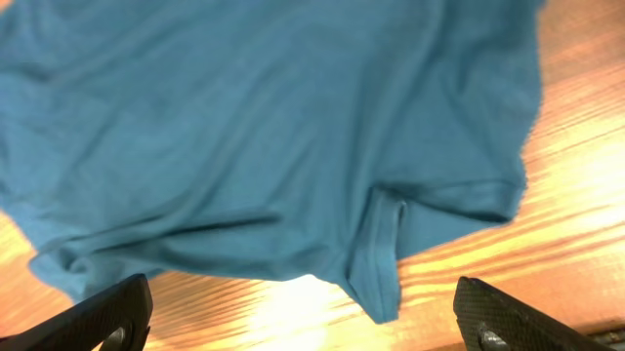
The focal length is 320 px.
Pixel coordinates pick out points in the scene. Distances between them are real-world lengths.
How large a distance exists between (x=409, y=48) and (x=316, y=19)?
8.9cm

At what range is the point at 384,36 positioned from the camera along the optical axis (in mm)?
281

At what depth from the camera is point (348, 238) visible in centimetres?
33.5

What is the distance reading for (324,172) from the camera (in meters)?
0.33

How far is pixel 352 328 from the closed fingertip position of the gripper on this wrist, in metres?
0.32

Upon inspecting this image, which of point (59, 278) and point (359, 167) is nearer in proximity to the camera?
point (359, 167)

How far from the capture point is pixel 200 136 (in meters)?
0.36

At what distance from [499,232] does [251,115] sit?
273 millimetres

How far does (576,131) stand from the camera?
262 mm

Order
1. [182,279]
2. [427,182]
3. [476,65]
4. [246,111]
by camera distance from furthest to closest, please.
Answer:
1. [182,279]
2. [246,111]
3. [427,182]
4. [476,65]

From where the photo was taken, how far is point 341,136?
0.32 m

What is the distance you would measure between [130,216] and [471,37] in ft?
1.44

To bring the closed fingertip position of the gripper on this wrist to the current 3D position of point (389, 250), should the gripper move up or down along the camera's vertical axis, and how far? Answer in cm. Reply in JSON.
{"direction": "down", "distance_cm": 3.8}

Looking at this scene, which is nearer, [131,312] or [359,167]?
[131,312]

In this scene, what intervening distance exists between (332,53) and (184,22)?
0.523 feet

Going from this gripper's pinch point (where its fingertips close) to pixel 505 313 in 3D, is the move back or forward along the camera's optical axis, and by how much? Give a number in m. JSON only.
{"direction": "back", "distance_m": 0.022}

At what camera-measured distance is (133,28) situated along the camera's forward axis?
1.118 ft

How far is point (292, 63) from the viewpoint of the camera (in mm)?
308

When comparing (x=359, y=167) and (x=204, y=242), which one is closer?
(x=359, y=167)

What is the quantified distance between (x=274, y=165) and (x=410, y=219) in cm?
15.0

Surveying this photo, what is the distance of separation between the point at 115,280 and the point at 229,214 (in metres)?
0.23

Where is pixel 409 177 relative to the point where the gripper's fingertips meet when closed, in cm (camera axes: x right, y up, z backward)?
(9.8, 3.2, -21.3)

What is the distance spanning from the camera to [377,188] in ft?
1.02

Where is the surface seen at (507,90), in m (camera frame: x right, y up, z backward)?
(0.167, 0.071, -0.265)

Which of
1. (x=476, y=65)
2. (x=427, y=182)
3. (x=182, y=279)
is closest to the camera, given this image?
(x=476, y=65)

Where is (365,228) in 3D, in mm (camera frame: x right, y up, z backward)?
(57, -54, -318)

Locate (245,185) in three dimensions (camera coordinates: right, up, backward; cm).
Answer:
(-7.2, -1.2, -35.9)
